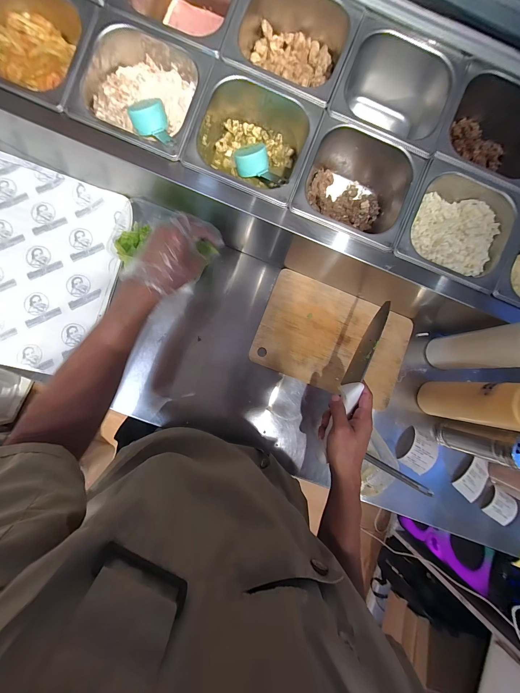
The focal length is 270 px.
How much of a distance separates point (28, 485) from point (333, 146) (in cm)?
58.0

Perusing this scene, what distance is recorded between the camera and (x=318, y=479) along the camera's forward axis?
52.0 centimetres

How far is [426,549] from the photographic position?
41.96 inches

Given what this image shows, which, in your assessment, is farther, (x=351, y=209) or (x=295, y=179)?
(x=351, y=209)

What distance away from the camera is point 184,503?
26.5 cm

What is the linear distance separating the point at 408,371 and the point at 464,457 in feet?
0.63

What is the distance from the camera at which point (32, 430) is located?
0.894ft

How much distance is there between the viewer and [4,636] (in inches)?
4.93

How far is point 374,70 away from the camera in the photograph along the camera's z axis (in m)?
0.45

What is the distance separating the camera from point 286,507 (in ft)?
1.01

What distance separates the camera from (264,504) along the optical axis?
0.29 metres

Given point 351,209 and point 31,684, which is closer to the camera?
point 31,684

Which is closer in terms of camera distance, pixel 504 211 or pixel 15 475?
pixel 15 475

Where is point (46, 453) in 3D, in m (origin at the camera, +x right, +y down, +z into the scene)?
(-0.201, 0.101, 0.256)

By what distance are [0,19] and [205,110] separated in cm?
34.8

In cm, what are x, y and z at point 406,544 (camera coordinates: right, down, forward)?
(63.7, 86.5, 118.5)

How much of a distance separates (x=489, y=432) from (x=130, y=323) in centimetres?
58.9

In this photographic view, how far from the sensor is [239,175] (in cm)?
47.0

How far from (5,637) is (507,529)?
78.8cm

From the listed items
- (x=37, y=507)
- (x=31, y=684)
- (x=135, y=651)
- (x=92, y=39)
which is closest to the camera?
(x=31, y=684)

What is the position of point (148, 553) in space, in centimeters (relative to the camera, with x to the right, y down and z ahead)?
(-7.9, 14.6, 19.2)

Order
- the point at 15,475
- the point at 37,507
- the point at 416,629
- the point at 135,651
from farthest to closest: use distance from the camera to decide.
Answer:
1. the point at 416,629
2. the point at 15,475
3. the point at 37,507
4. the point at 135,651

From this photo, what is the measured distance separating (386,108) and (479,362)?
1.623 feet
